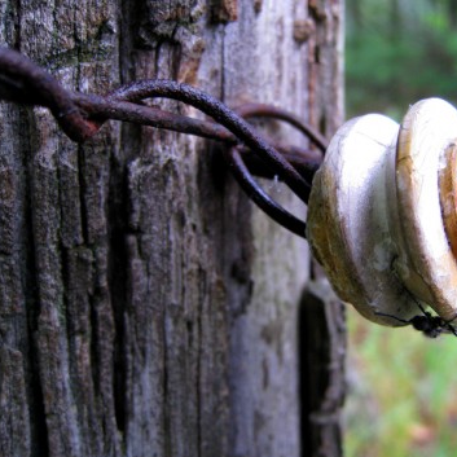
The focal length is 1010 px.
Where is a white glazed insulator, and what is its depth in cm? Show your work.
Location: (403, 218)
Endpoints: (390, 119), (413, 316)
Size in pixels = sqrt((413 - 390)^2 + (316 - 119)^2) = 198 px
Physical size: about 3.5 cm
Distance = focal length * physical size / size in pixels = 1010 * 3.5 / 198 = 17.9 cm
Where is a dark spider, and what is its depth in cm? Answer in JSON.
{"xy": [434, 324], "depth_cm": 19.0}
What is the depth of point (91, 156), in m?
0.186
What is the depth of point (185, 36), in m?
0.196
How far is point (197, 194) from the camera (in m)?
0.203
